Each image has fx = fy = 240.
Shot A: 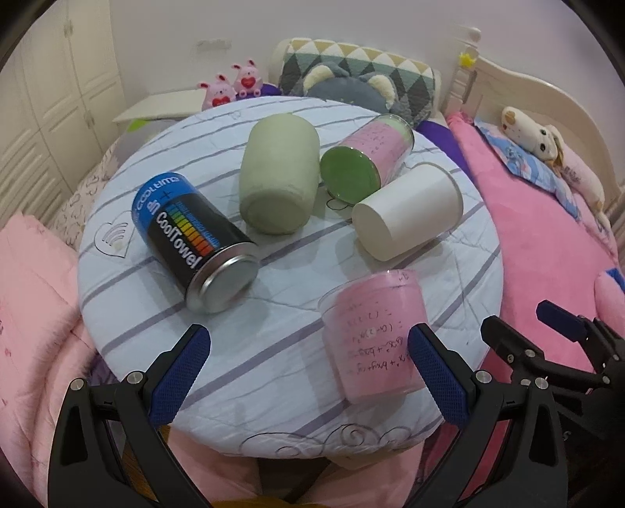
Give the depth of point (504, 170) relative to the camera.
0.638 m.
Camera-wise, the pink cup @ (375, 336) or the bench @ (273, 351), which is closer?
The pink cup.
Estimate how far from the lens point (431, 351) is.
0.083 m.
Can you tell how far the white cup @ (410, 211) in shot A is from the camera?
0.172 m.
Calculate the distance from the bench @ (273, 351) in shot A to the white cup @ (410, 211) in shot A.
0.146 m.
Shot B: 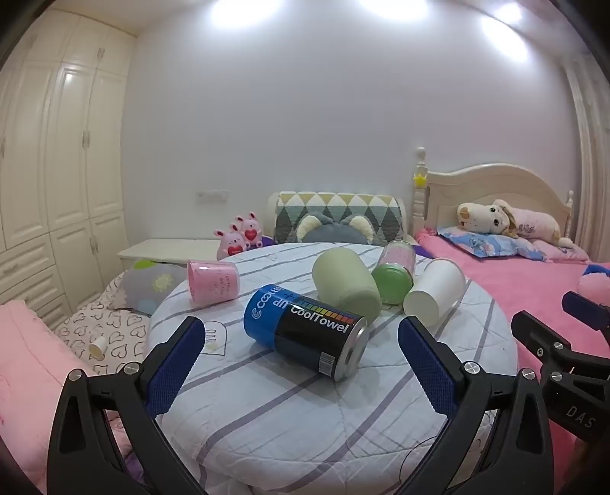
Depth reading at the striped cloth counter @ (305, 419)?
0.150 m.
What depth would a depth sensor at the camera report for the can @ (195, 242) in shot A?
0.134 m.
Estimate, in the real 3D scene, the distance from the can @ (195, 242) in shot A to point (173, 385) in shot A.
0.087 m.
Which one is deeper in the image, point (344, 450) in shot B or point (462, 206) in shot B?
Point (462, 206) in shot B.
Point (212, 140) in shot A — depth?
0.306 m.
